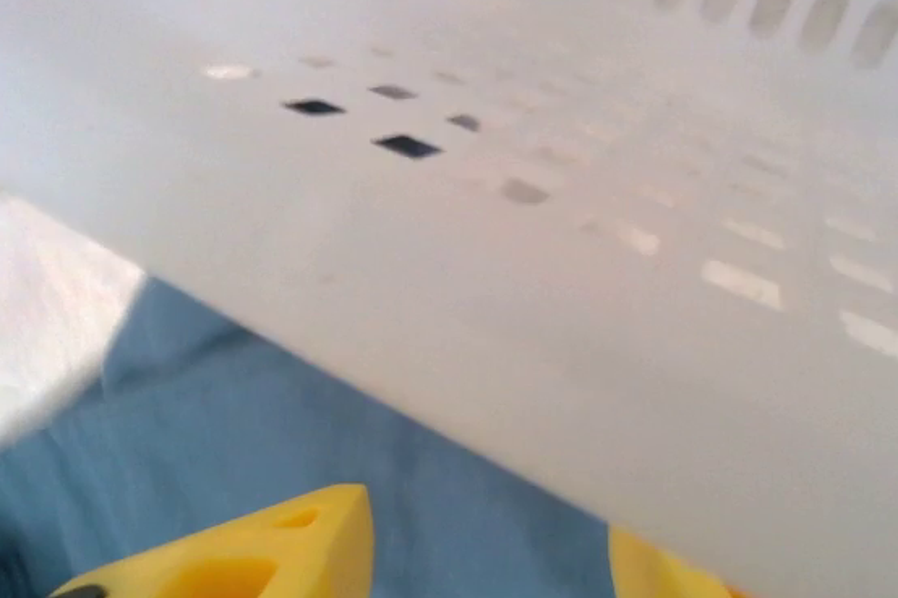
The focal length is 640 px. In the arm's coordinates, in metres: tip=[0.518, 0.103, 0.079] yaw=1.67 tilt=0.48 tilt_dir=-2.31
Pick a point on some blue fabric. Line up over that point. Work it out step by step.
Blue fabric: pixel (203, 427)
Going straight down, the gripper lands at: (573, 395)
Offset right in the image ~ -0.114 m
Offset up in the image ~ -0.021 m
Image right, in the arm's axes = (cos(yaw), sin(yaw)) = (cos(1.67), sin(1.67)) = (-0.099, 0.995)
Image up, in the arm's axes = (-sin(yaw), cos(yaw)) = (-0.995, -0.099)
Move = offset right * image right + offset up * image up = -0.114 * (-0.099, 0.995) + (-0.021) * (-0.995, -0.099) = (0.032, -0.111) m
New position = tip + move = (0.518, 0.103) + (0.032, -0.111) = (0.550, -0.008) m
Distance to move = sqrt(0.032**2 + (-0.111)**2) = 0.116 m
Lined up already (within 0.02 m)? 0.116 >= 0.02, so no
